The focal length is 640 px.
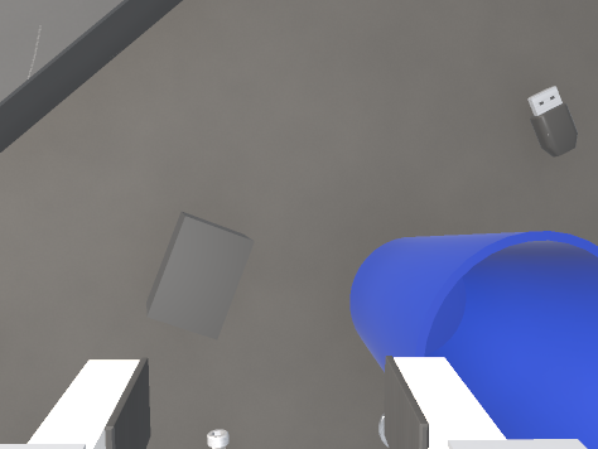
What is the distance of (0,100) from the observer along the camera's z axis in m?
0.18

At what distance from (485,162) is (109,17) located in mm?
186

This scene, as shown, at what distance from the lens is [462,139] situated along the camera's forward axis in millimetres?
299

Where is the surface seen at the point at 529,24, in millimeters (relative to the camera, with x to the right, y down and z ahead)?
(108, -94, 302)

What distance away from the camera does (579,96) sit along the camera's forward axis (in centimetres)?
31.2

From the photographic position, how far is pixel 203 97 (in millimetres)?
269

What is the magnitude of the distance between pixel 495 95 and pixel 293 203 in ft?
0.36

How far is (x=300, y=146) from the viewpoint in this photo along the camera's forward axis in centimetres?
28.1

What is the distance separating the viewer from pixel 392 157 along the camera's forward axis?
0.957 ft

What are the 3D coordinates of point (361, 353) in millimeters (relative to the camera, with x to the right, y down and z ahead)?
(28, 59, 296)

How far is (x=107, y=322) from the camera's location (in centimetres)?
26.8

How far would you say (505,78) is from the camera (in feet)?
0.99

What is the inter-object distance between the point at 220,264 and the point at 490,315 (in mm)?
123

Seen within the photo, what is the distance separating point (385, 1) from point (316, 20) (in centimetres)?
3.3
